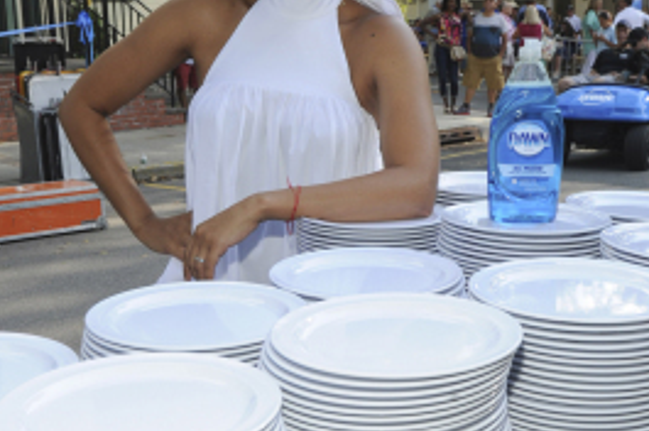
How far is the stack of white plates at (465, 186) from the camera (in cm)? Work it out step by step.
Edges: (437, 188), (487, 188)
Physical span ~ 14.3 cm
Apparent span = 487 - 437 = 50 px
Focal length ~ 910 px
Depth = focal length * physical span / apparent span = 910 * 14.3 / 50 = 260.3 cm
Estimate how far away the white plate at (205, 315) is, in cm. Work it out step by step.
Edges: (94, 304), (302, 306)
Physical span ~ 34.8 cm
Apparent span = sqrt((302 - 94)**2 + (306 - 304)**2) = 208 px
Depth = focal length * physical span / apparent span = 910 * 34.8 / 208 = 152.2 cm
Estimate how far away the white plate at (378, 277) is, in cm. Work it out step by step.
Edges: (269, 276), (461, 269)
Physical span ~ 37.5 cm
Apparent span = sqrt((461 - 269)**2 + (276 - 269)**2) = 192 px
Depth = focal length * physical span / apparent span = 910 * 37.5 / 192 = 177.7 cm
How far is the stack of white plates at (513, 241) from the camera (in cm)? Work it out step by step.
Edges: (438, 249), (610, 220)
Physical span ~ 36.8 cm
Apparent span = sqrt((610 - 438)**2 + (249 - 220)**2) = 174 px
Depth = focal length * physical span / apparent span = 910 * 36.8 / 174 = 192.5 cm
